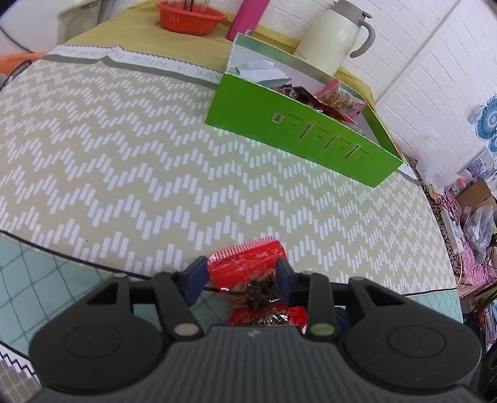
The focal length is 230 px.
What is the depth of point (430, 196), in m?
0.75
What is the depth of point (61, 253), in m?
0.12
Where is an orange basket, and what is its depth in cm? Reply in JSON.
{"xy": [199, 21], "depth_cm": 38.1}
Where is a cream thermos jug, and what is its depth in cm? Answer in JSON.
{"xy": [330, 38], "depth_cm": 46.0}
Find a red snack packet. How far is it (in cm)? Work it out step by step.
Pixel: (244, 263)
Opposite edges: (240, 245), (252, 280)
Size in the image = sqrt((252 - 240)^2 + (280 - 245)^2) = 37 px
True size: about 2.6 cm
Distance = focal length * true size / size in the image = 230 * 2.6 / 37 = 16.2 cm
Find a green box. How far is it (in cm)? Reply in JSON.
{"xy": [245, 108], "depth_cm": 23.3}
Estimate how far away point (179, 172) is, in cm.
19.8
